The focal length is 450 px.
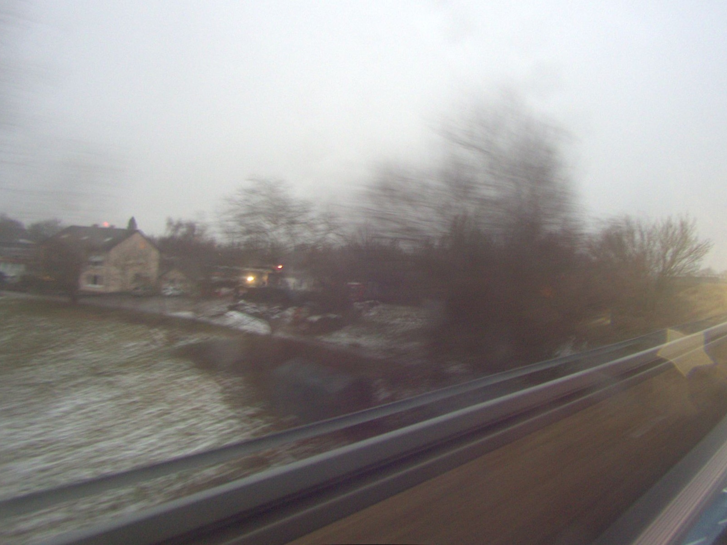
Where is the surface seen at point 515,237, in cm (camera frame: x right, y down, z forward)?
(264, -58, 773)

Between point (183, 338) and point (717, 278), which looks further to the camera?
point (717, 278)

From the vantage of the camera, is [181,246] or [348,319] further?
[181,246]

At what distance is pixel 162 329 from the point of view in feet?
145

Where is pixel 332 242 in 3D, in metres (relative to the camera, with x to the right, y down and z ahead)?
(-0.59, -0.57, 8.75)

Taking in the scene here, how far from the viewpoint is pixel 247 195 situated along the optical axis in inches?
1319

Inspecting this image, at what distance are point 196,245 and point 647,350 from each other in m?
29.7

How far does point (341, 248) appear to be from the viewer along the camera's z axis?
942 cm

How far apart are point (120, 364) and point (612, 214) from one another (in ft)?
97.3

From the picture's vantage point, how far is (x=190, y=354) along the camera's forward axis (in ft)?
112

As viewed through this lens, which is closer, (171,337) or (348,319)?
(348,319)

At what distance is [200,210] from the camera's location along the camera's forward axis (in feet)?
119

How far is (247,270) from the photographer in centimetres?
3167

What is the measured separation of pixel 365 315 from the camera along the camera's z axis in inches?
381

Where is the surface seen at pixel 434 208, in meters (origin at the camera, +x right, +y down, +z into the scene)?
(1.30, -1.13, 8.23)

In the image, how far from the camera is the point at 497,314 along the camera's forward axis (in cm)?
764

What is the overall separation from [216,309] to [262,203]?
11.7 metres

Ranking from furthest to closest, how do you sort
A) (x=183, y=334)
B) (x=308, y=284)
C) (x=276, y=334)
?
(x=183, y=334), (x=308, y=284), (x=276, y=334)

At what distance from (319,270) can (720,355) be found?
304 inches

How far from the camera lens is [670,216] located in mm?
27475

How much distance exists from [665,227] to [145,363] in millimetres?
34542

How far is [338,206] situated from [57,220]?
483 centimetres

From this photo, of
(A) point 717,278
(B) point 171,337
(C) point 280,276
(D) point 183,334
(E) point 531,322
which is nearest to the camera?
(E) point 531,322
